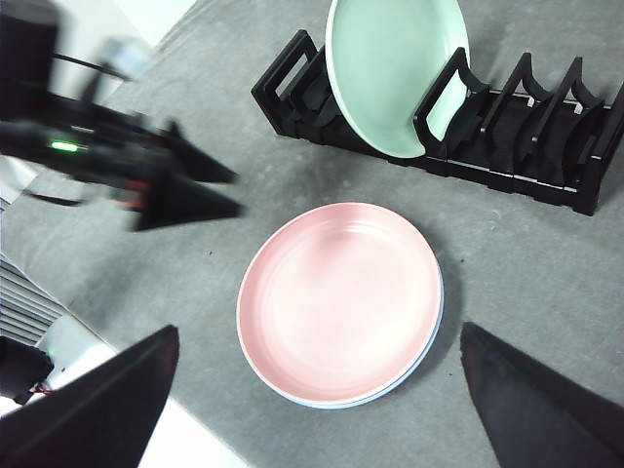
Q: how wide the pink plate near <338, 312> is, in cm?
A: approximately 19.7 cm
Q: Tell which is farther away: the black stand near <542, 145> or the green plate near <388, 48>.
A: the green plate
